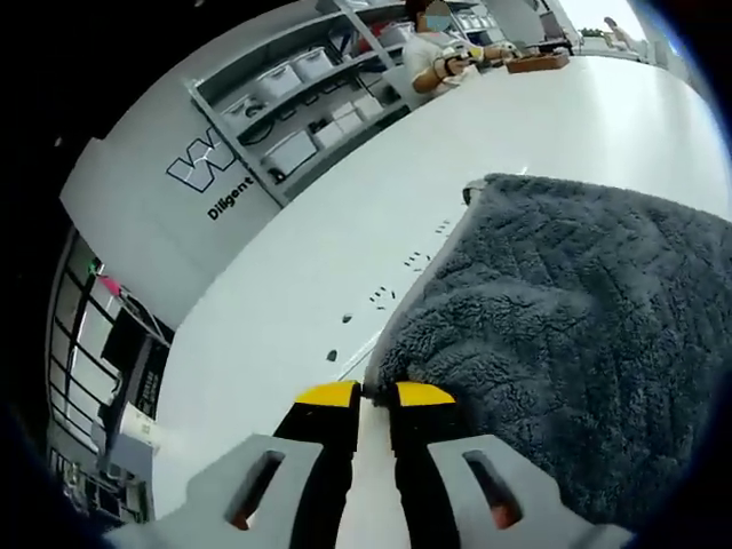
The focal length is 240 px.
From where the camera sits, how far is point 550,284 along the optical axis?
0.09 metres

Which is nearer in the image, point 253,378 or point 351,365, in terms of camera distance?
point 351,365

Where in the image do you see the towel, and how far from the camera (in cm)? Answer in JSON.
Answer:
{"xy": [573, 332], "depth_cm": 6.9}

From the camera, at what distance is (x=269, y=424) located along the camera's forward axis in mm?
167

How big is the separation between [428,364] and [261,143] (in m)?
2.42

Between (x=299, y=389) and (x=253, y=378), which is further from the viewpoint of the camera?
(x=253, y=378)

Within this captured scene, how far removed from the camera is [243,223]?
2046mm

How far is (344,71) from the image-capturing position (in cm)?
194.9

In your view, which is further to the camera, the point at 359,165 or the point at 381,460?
the point at 359,165

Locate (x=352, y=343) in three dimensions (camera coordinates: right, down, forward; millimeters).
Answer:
(-14, 54, 184)

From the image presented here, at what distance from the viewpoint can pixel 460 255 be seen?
12.8cm

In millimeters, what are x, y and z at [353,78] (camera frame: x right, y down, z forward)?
(-180, -2172, 2036)

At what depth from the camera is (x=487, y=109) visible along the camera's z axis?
39.8 centimetres

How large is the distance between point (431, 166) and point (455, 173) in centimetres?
6.1

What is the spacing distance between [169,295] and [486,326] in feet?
8.43

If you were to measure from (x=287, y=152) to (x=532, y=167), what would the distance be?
1.96m

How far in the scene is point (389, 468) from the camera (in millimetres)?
103

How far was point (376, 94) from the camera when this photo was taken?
2125 millimetres
